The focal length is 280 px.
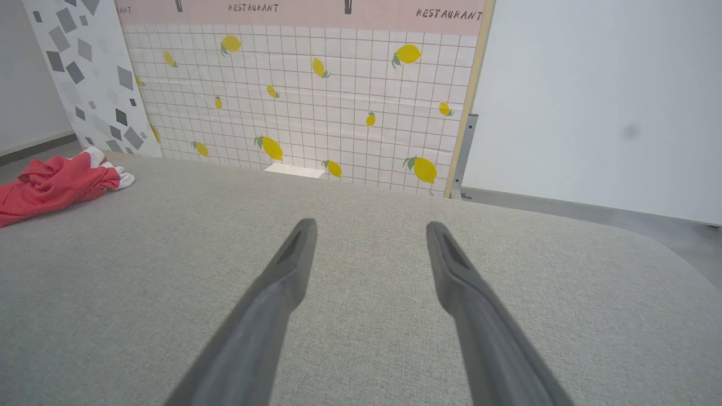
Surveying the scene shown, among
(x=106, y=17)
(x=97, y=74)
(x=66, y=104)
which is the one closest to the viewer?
(x=106, y=17)

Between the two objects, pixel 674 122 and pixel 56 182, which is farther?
pixel 674 122

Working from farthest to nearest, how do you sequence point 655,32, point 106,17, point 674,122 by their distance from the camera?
point 106,17, point 674,122, point 655,32

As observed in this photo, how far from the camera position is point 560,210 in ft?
3.376

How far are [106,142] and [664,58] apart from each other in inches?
84.73

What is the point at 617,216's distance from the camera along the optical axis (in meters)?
0.997

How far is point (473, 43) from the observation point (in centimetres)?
74.7

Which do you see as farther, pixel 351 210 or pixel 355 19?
pixel 355 19

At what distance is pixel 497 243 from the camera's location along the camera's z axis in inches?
14.37

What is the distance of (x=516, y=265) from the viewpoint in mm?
330

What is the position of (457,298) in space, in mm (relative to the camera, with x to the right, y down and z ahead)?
(27, 28, 80)

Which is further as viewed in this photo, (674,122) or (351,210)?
(674,122)

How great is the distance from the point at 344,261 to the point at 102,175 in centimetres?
41.0

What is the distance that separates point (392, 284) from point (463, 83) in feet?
2.324

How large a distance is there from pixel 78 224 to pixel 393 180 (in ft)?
2.671

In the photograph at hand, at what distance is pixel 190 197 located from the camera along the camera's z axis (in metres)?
0.429

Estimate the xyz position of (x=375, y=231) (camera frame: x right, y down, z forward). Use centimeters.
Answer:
(1.9, 4.0, 37.5)

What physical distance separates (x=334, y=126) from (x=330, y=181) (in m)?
0.513

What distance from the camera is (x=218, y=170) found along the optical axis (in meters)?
0.533

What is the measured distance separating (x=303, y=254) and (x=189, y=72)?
1195 millimetres

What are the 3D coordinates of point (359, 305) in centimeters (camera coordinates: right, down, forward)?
(-0.2, 10.1, 27.3)

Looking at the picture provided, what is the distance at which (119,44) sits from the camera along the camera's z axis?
100.4cm

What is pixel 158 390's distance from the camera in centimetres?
20.7
